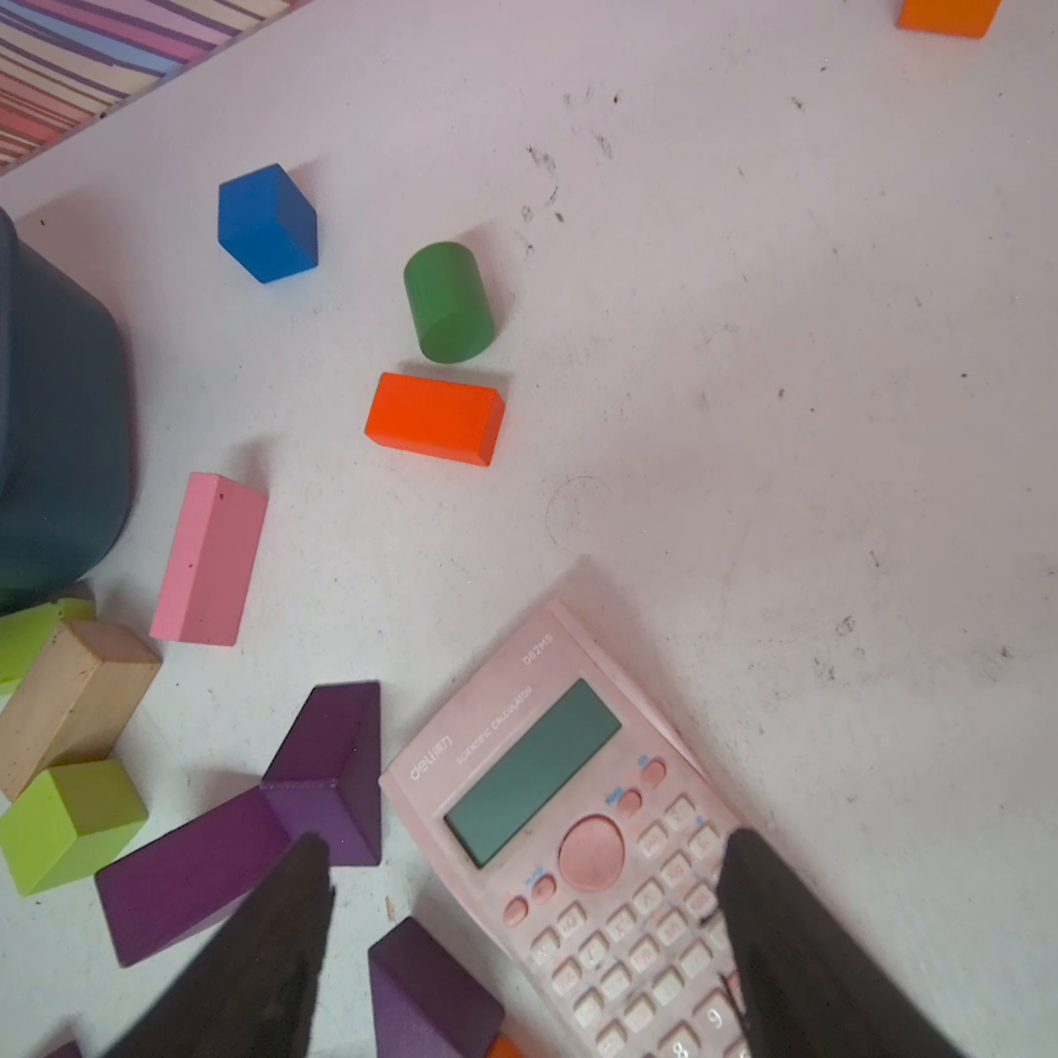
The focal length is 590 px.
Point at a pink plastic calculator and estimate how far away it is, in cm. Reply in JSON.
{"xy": [529, 769], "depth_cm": 18.7}
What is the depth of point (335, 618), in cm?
23.6
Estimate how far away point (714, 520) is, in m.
0.204
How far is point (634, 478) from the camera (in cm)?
21.5
